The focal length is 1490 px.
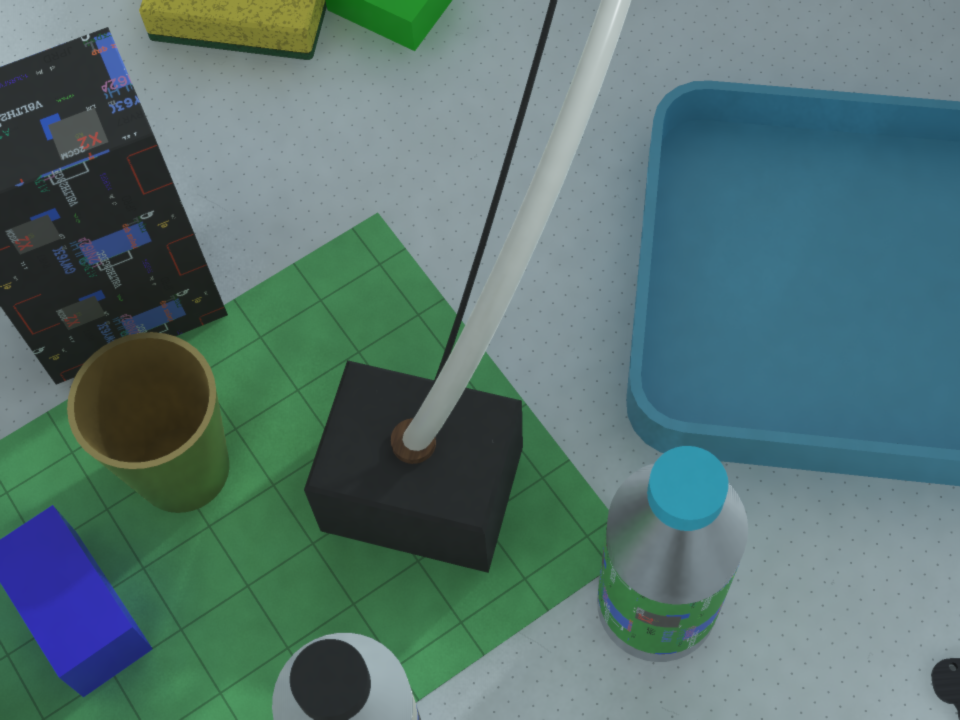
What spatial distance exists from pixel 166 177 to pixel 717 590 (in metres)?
0.300

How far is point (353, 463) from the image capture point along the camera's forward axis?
68.5 cm

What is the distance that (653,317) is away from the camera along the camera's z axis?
2.558 feet

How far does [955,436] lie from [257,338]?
36.1cm

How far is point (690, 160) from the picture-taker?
0.820 metres

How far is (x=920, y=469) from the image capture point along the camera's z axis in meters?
0.725

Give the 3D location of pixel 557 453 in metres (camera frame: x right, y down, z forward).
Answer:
(0.039, 0.047, 0.751)

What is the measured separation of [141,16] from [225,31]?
0.049m

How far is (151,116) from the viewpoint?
848 millimetres

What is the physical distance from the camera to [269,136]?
84.0cm

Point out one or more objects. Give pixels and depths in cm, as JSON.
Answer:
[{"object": "cup", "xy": [152, 419], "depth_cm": 74.4}, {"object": "block", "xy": [68, 603], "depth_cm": 68.4}]

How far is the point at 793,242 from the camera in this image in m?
0.796

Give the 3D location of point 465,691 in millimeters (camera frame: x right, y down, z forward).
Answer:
(-7, 156, 703)

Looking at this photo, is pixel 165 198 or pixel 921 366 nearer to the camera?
pixel 165 198

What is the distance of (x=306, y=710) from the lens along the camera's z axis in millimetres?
565

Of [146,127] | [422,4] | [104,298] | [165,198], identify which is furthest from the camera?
[422,4]

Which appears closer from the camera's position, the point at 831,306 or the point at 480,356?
the point at 480,356

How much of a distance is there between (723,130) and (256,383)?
0.960 feet
